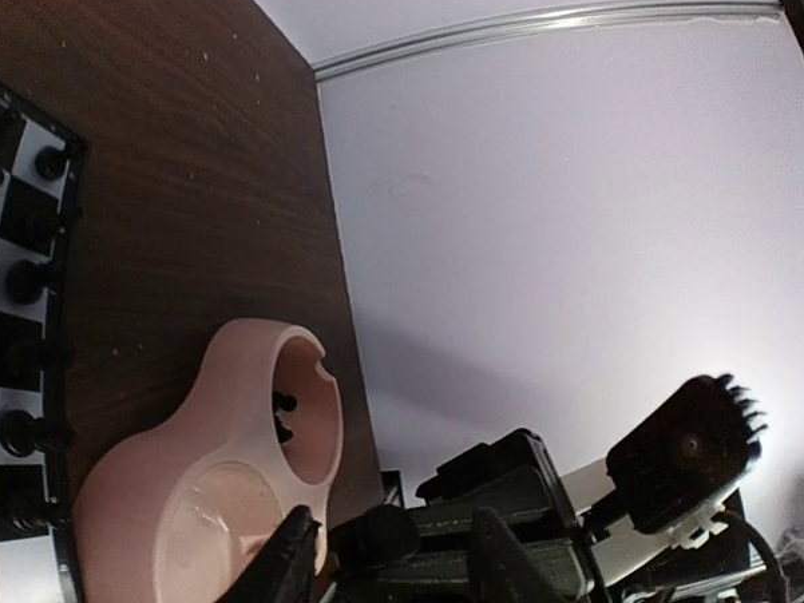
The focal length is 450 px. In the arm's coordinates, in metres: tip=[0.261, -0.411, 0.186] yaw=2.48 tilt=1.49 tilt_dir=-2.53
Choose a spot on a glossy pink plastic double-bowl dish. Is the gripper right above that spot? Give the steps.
Glossy pink plastic double-bowl dish: at (161, 486)
Spot straight below the gripper: (361, 530)
Offset right in the picture: about 0.053 m, ignoring height (the point only appears left of the landing spot because of the viewpoint)
Offset up in the picture: about 0.040 m
Picture right, in the arm's axes = (cos(yaw), sin(yaw)) = (cos(2.48), sin(2.48)) = (-0.789, 0.614)
Picture up, in the arm's axes = (-sin(yaw), cos(yaw)) = (-0.614, -0.789)
Move = offset right * picture right + offset up * picture up = 0.053 * (-0.789, 0.614) + 0.040 * (-0.614, -0.789) = (-0.066, 0.001) m
Target = tip + move = (0.261, -0.411) + (-0.066, 0.001) = (0.195, -0.410) m
Length of the move = sqrt((-0.066)^2 + 0.001^2) = 0.066 m
Lined up (within 0.02 m)? 0.066 >= 0.02, so no
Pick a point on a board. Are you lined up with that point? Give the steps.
Board: at (16, 162)
Spot straight below the gripper: (361, 530)
Offset right in the picture: about -0.093 m
Offset up in the picture: about 0.120 m
Picture right, in the arm's axes = (cos(yaw), sin(yaw)) = (cos(2.48), sin(2.48)) = (-0.789, 0.614)
Picture up, in the arm's axes = (-sin(yaw), cos(yaw)) = (-0.614, -0.789)
Move = offset right * picture right + offset up * picture up = -0.093 * (-0.789, 0.614) + 0.120 * (-0.614, -0.789) = (0.000, -0.152) m
Target = tip + move = (0.261, -0.411) + (0.000, -0.152) = (0.261, -0.563) m
Length of the move = sqrt(0.000^2 + (-0.152)^2) = 0.152 m
Lined up (within 0.02 m)? 0.152 >= 0.02, so no
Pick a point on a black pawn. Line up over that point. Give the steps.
Black pawn: at (27, 278)
Spot straight below the gripper: (361, 530)
Offset right in the picture: about -0.051 m
Offset up in the picture: about 0.080 m
Picture right, in the arm's axes = (cos(yaw), sin(yaw)) = (cos(2.48), sin(2.48)) = (-0.789, 0.614)
Picture up, in the arm's axes = (-sin(yaw), cos(yaw)) = (-0.614, -0.789)
Move = offset right * picture right + offset up * picture up = -0.051 * (-0.789, 0.614) + 0.080 * (-0.614, -0.789) = (-0.009, -0.094) m
Target = tip + move = (0.261, -0.411) + (-0.009, -0.094) = (0.252, -0.505) m
Length of the move = sqrt((-0.009)^2 + (-0.094)^2) = 0.094 m
Already lined up (within 0.02 m)? 0.094 >= 0.02, so no
